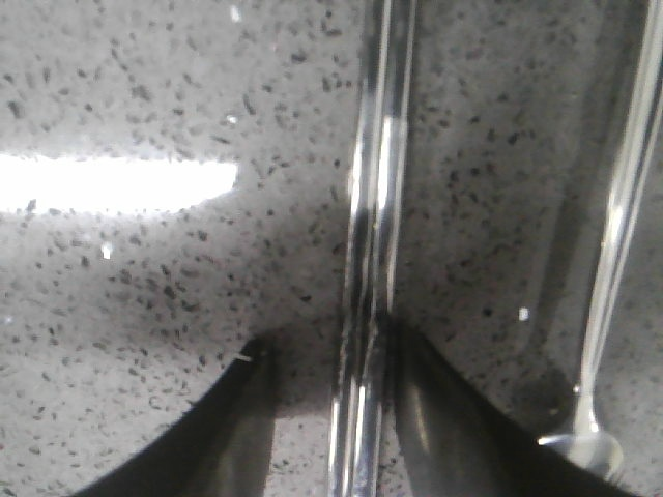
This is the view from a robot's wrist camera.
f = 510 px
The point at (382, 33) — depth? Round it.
0.10 m
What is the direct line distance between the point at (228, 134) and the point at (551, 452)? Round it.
0.08 m
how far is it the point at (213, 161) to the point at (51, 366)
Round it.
0.06 m
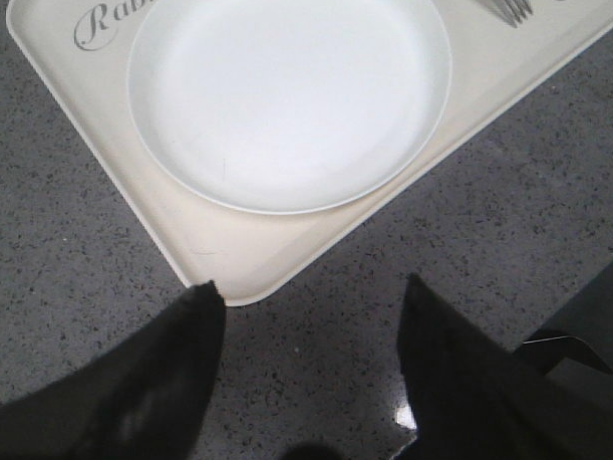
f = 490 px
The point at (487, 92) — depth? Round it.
0.29 m
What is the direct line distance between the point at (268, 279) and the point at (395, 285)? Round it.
0.07 m
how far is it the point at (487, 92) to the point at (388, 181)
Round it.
0.09 m
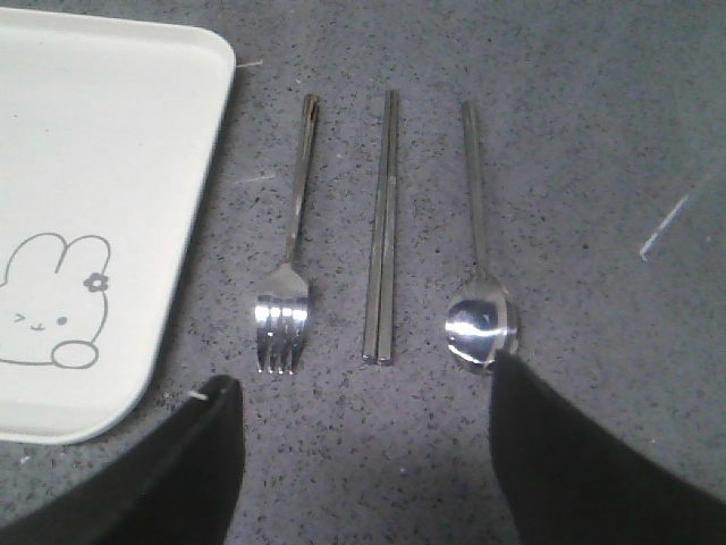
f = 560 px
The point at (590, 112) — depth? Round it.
0.37 m
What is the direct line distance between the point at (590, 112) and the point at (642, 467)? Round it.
0.33 m
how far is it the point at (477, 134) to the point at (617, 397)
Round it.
0.17 m
